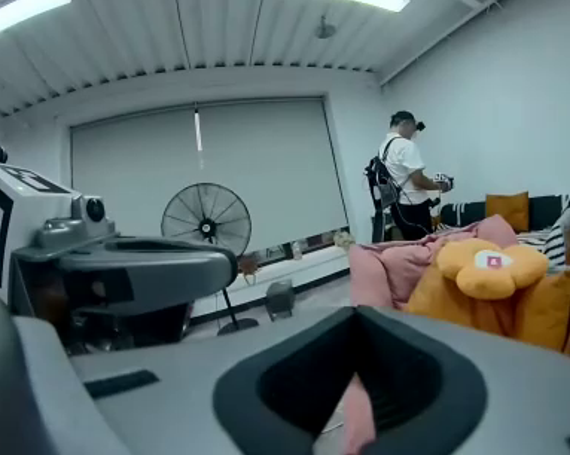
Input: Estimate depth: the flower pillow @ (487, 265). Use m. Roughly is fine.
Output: 0.43 metres
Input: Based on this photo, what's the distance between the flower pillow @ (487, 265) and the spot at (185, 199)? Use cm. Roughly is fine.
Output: 212 centimetres
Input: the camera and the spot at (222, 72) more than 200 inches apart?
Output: no
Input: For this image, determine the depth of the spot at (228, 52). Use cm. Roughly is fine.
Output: 216 centimetres
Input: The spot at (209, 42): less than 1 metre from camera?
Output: no
